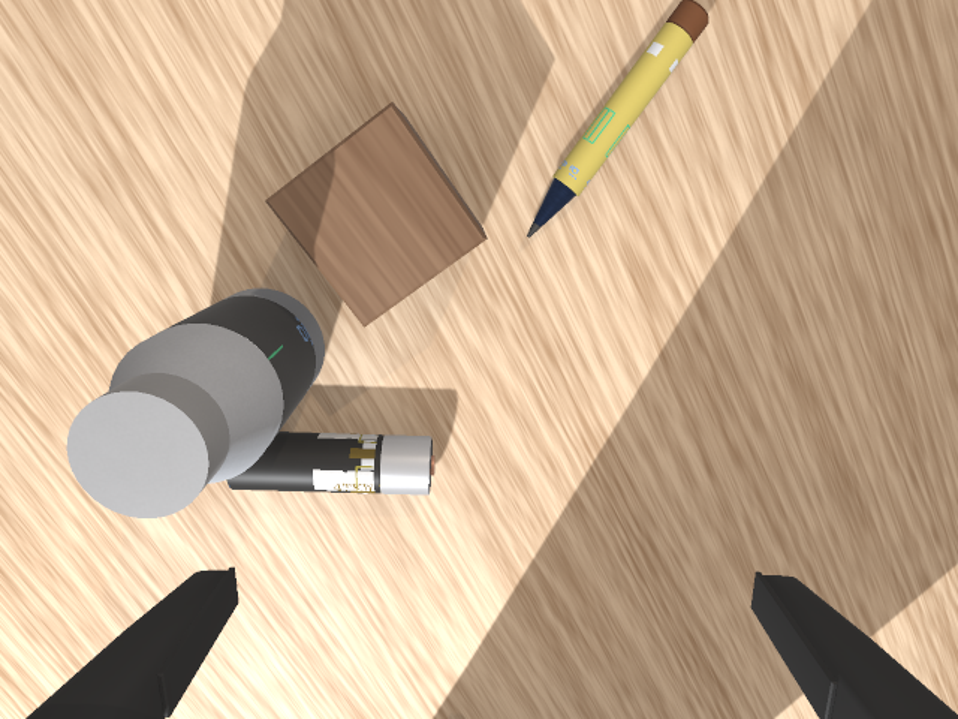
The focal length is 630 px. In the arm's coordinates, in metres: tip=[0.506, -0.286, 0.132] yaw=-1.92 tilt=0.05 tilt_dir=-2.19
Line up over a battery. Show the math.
Battery: at (342, 465)
Going straight down, the gripper lands at: (476, 370)
Error right in the picture ≈ -0.046 m
Error up in the picture ≈ -0.028 m
Picture right, in the arm's axes = (cos(yaw), sin(yaw)) = (cos(-1.92), sin(-1.92)) = (-0.342, -0.940)
Picture up, in the arm's axes = (-sin(yaw), cos(yaw)) = (0.940, -0.342)
Move = error right × picture right + error up × picture up = -0.046 × (-0.342, -0.940) + (-0.028) × (0.940, -0.342) = (-0.011, 0.053) m
Target = tip + move = (0.506, -0.286) + (-0.011, 0.053) = (0.495, -0.233) m
Length of the move = √((-0.011)² + 0.053²) = 0.054 m
Lined up before the move (within 0.02 m)? 0.054 ≥ 0.02, so no
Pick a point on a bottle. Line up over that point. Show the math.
Bottle: at (196, 403)
Going straight down, the gripper lands at: (476, 370)
Error right in the picture ≈ -0.064 m
Error up in the picture ≈ 0.019 m, ignoring height (the point only appears below the landing spot because of the viewpoint)
Picture right, in the arm's axes = (cos(yaw), sin(yaw)) = (cos(-1.92), sin(-1.92)) = (-0.342, -0.940)
Picture up, in the arm's axes = (-sin(yaw), cos(yaw)) = (0.940, -0.342)
Move = error right × picture right + error up × picture up = -0.064 × (-0.342, -0.940) + 0.019 × (0.940, -0.342) = (0.040, 0.054) m
Target = tip + move = (0.506, -0.286) + (0.040, 0.054) = (0.546, -0.232) m
Length of the move = √(0.040² + 0.054²) = 0.067 m
Lined up before the move (within 0.02 m)? 0.067 ≥ 0.02, so no
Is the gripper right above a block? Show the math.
Block: at (377, 214)
Going straight down, the gripper lands at: (476, 370)
Error right in the picture ≈ -0.028 m
Error up in the picture ≈ 0.058 m
Picture right, in the arm's axes = (cos(yaw), sin(yaw)) = (cos(-1.92), sin(-1.92)) = (-0.342, -0.940)
Picture up, in the arm's axes = (-sin(yaw), cos(yaw)) = (0.940, -0.342)
Move = error right × picture right + error up × picture up = -0.028 × (-0.342, -0.940) + 0.058 × (0.940, -0.342) = (0.064, 0.006) m
Target = tip + move = (0.506, -0.286) + (0.064, 0.006) = (0.570, -0.280) m
Length of the move = √(0.064² + 0.006²) = 0.064 m
Lined up (within 0.02 m)? 0.064 ≥ 0.02, so no
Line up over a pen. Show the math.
Pen: at (623, 108)
Going straight down, the gripper lands at: (476, 370)
Error right in the picture ≈ 0.046 m
Error up in the picture ≈ 0.088 m
Picture right, in the arm's axes = (cos(yaw), sin(yaw)) = (cos(-1.92), sin(-1.92)) = (-0.342, -0.940)
Picture up, in the arm's axes = (-sin(yaw), cos(yaw)) = (0.940, -0.342)
Move = error right × picture right + error up × picture up = 0.046 × (-0.342, -0.940) + 0.088 × (0.940, -0.342) = (0.067, -0.073) m
Target = tip + move = (0.506, -0.286) + (0.067, -0.073) = (0.573, -0.359) m
Length of the move = √(0.067² + (-0.073)²) = 0.099 m
Lined up before the move (within 0.02 m)? 0.099 ≥ 0.02, so no
